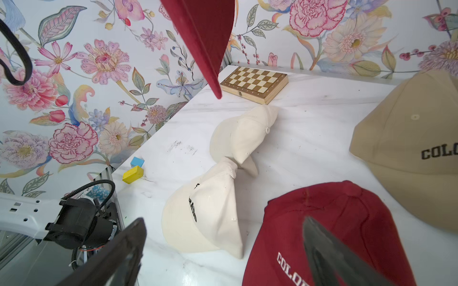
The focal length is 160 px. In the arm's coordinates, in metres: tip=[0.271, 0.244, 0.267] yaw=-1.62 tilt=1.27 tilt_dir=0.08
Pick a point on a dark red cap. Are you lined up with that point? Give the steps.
Dark red cap: pixel (349, 210)
Going straight down, the gripper lands at: (276, 274)
Offset right in the picture ≈ 0.098 m
Offset up in the picture ≈ 0.040 m
Picture right, in the arm's axes = (cos(yaw), sin(yaw)) = (cos(-1.62), sin(-1.62)) = (-0.049, -0.999)
Picture up, in the arm's axes = (-sin(yaw), cos(yaw)) = (0.999, -0.049)
Move = offset right × picture right + offset up × picture up = 0.098 × (-0.049, -0.999) + 0.040 × (0.999, -0.049) = (0.035, -0.100) m
New position = tip + move = (0.271, 0.244) + (0.035, -0.100) = (0.306, 0.144) m
Length of the move = √(0.035² + (-0.100)²) = 0.106 m
Lined up (within 0.02 m)? 0.106 ≥ 0.02, so no
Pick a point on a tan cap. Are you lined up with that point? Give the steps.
Tan cap: pixel (404, 140)
Going straight down, the gripper lands at: (276, 274)
Offset right in the picture ≈ 0.232 m
Offset up in the picture ≈ 0.146 m
Picture right, in the arm's axes = (cos(yaw), sin(yaw)) = (cos(-1.62), sin(-1.62)) = (-0.049, -0.999)
Picture up, in the arm's axes = (-sin(yaw), cos(yaw)) = (0.999, -0.049)
Move = offset right × picture right + offset up × picture up = 0.232 × (-0.049, -0.999) + 0.146 × (0.999, -0.049) = (0.134, -0.239) m
New position = tip + move = (0.271, 0.244) + (0.134, -0.239) = (0.405, 0.005) m
Length of the move = √(0.134² + (-0.239)²) = 0.274 m
Lined up (within 0.02 m)? 0.274 ≥ 0.02, so no
